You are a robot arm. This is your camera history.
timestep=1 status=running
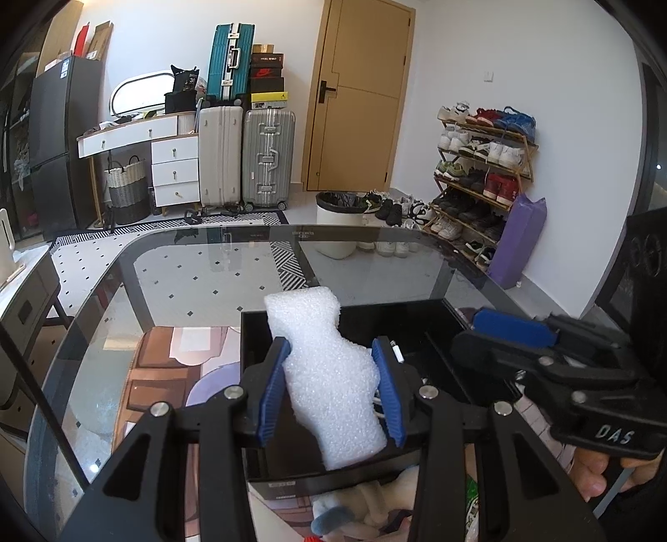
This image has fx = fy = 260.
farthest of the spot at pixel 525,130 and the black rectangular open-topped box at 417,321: The spot at pixel 525,130
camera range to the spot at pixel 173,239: 0.41 m
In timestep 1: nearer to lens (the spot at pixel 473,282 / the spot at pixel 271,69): The spot at pixel 473,282
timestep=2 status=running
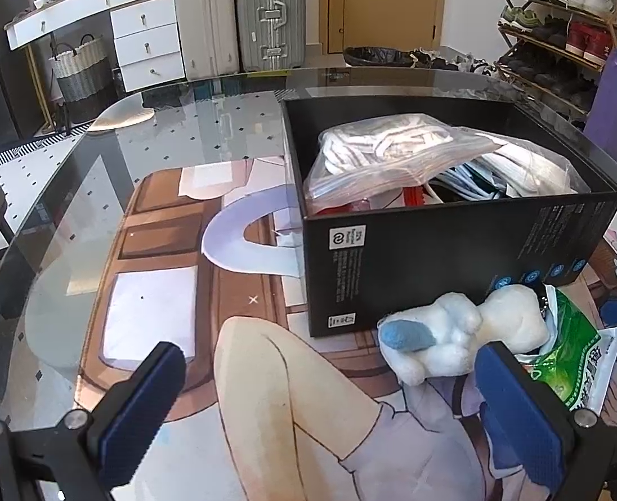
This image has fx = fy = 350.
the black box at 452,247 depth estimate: 0.13 m
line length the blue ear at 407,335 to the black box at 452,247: 0.04 m
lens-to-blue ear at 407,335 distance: 0.13 m
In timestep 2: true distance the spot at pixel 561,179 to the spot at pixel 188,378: 0.21 m
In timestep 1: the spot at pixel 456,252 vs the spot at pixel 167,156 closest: The spot at pixel 456,252
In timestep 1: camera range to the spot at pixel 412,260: 0.49 m
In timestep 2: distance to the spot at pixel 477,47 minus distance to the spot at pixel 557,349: 1.69 m
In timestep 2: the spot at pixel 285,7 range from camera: 1.42 m
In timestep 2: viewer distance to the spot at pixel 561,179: 0.14 m
